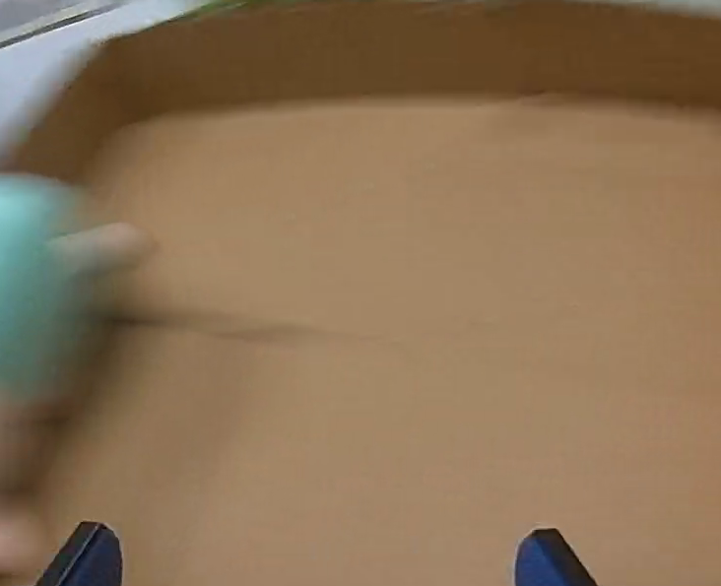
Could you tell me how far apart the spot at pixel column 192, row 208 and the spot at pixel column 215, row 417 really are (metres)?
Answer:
0.127
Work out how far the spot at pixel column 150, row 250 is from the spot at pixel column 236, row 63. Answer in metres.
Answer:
0.119
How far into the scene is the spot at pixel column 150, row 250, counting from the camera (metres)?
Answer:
0.317
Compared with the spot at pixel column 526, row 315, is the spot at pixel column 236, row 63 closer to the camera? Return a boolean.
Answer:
false
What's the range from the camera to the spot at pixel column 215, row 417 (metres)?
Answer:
0.253
